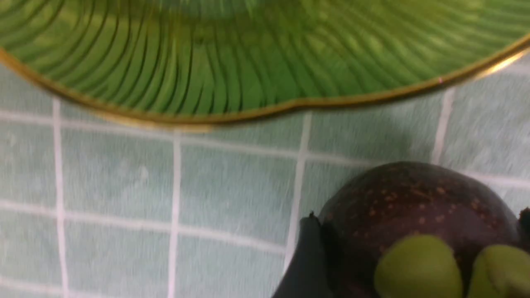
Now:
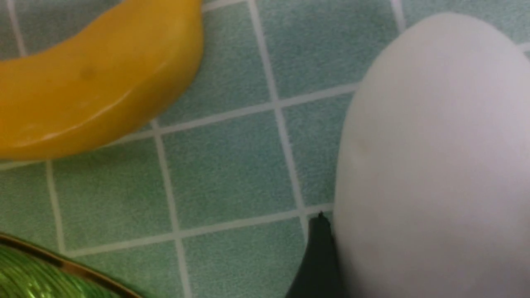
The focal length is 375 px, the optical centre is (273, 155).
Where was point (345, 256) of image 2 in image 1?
moved
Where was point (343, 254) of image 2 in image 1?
moved
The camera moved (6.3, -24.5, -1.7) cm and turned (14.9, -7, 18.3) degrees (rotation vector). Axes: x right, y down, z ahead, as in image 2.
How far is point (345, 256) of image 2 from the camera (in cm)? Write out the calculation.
Match in image 1: it moved, so can't triangulate
Depth ≈ 9.4 cm
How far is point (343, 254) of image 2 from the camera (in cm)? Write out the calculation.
Match in image 1: it moved, so can't triangulate
Depth ≈ 9.5 cm
